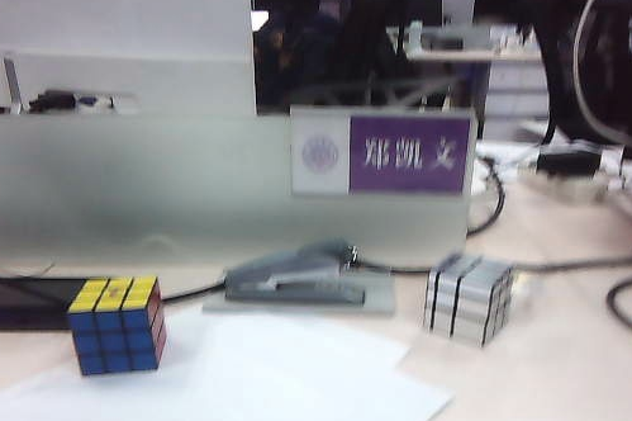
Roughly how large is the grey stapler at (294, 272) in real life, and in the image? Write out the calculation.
Actual size ≈ 10.8 cm
Edge pixels: (228, 272), (341, 272)
Size in pixels = 341 - 228 = 113 px
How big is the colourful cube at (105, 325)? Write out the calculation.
Actual size ≈ 7.0 cm
Edge pixels: (70, 329), (164, 320)
Size in pixels = √((164 - 70)² + (329 - 320)²) = 94 px
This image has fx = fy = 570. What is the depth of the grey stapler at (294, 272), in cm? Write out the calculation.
Depth = focal length × actual size / size in pixels = 570 × 10.8 / 113 = 54.5 cm
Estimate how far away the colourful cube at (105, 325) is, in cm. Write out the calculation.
Depth = focal length × actual size / size in pixels = 570 × 7.0 / 94 = 42.4 cm
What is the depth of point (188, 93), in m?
0.694
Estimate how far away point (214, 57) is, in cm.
67.7
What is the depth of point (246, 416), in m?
0.398
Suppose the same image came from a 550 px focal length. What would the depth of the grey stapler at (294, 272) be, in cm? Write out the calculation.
Depth = focal length × actual size / size in pixels = 550 × 10.8 / 113 = 52.6 cm
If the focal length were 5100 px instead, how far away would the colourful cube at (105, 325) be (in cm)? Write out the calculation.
Depth = focal length × actual size / size in pixels = 5100 × 7.0 / 94 = 379.8 cm
